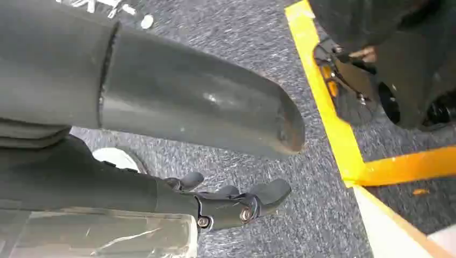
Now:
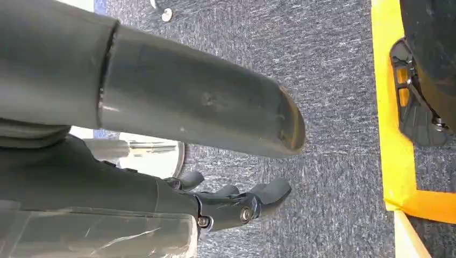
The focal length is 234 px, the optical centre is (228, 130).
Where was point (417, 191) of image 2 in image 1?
[364, 163]
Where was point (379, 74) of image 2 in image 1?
[309, 75]
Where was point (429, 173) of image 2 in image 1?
[369, 146]
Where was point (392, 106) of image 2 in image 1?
[327, 98]
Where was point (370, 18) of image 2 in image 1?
[290, 31]
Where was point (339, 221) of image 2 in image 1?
[312, 210]
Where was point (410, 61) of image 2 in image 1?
[329, 59]
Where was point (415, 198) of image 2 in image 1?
[365, 170]
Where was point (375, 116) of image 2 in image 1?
[315, 109]
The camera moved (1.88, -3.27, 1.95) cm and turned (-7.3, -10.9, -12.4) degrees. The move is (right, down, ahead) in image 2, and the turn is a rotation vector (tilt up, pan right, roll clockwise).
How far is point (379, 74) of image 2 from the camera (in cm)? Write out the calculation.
In image 1: (309, 75)
Lens distortion: small
Corrected for the turn = (309, 75) rotated by (7.3, 10.9, 12.4) degrees = (382, 62)
Parallax in y = 62 - 74 = -12 px
Pixels from centre = 62 - 130 = -68 px
Depth = (focal length * move down - pixels from centre * move ahead) / parallax = (234 * (-3.27) - (-68) * 1.95) / (-12) = (-765.18 - (-132.6)) / (-12) = -632.58 / (-12) = 52.7 cm
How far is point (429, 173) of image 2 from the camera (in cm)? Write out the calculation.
In image 1: (369, 146)
Lens distortion: small
Corrected for the turn = (369, 146) rotated by (7.3, 10.9, 12.4) degrees = (431, 156)
Parallax in y = 156 - 173 = -17 px
Pixels from centre = 156 - 130 = 26 px
Depth = (focal length * move down - pixels from centre * move ahead) / parallax = (234 * (-3.27) - 26 * 1.95) / (-17) = (-765.18 - 50.7) / (-17) = -815.88 / (-17) = 48.0 cm
